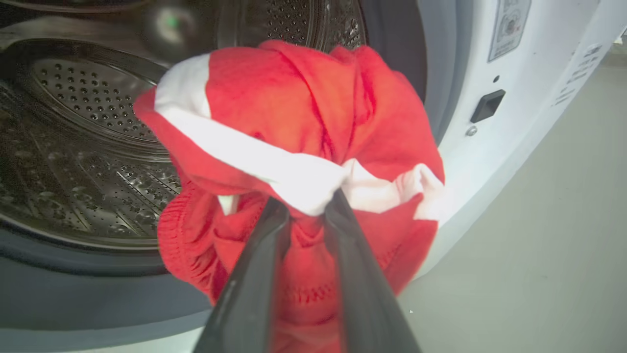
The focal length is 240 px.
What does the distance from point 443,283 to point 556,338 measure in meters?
0.229

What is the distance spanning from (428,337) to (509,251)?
30.3 cm

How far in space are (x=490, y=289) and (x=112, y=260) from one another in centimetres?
69.6

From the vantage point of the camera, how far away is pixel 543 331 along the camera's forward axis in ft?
1.537

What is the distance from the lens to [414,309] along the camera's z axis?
525 millimetres

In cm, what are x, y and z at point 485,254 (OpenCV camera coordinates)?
(43.0, 21.0, 58.8)

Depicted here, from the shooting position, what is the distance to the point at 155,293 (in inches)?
8.43

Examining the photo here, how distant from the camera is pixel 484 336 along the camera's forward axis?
47.9 cm

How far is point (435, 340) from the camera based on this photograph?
0.482m

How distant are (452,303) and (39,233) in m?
0.670

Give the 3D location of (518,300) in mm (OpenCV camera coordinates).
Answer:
(460, 289, 514)

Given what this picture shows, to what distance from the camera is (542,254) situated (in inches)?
22.47

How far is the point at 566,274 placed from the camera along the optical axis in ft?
1.745

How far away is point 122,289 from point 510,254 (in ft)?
2.495

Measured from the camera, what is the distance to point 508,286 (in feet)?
1.753

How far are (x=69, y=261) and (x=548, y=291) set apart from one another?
32.24 inches

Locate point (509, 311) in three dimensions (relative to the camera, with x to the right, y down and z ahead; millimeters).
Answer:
(429, 305, 503)

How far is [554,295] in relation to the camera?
1.671ft
